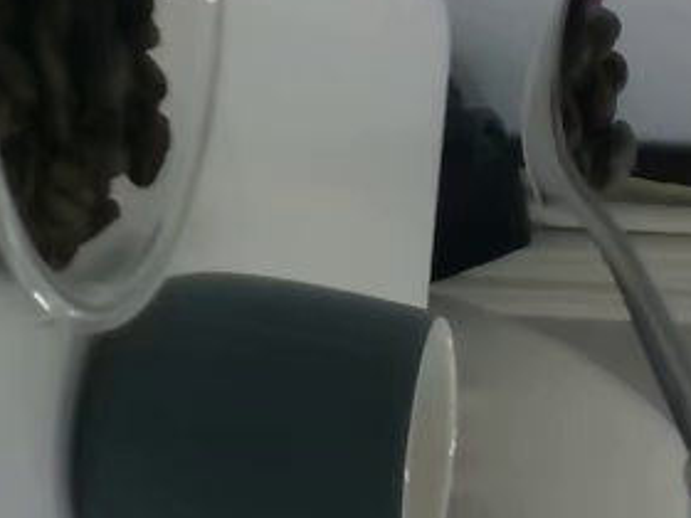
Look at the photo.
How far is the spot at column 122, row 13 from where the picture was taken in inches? 8.4 inches or so.
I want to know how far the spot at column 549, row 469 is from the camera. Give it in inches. It's 43.1 inches away.
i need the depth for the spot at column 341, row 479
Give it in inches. It's about 14.7 inches away.
